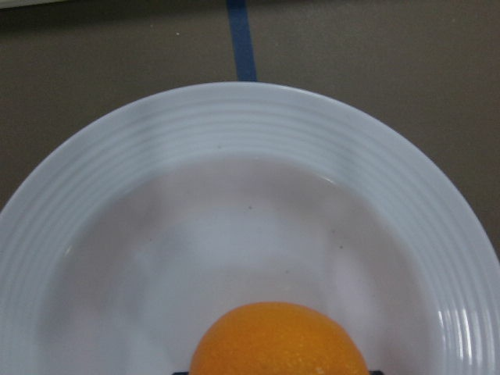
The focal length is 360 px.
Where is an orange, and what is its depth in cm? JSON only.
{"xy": [262, 337], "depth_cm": 13.6}
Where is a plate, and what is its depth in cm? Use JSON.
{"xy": [205, 199], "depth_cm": 16.3}
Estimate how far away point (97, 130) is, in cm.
14.8
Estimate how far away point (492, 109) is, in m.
0.184
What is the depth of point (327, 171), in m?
0.151
